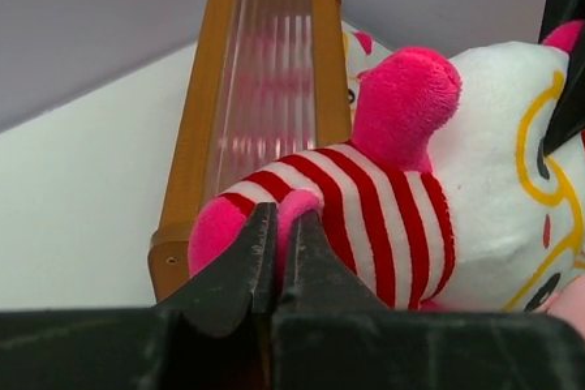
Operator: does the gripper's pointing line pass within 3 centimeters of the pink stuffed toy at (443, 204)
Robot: Nope
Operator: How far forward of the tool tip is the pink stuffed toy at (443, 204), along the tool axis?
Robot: 16 millimeters
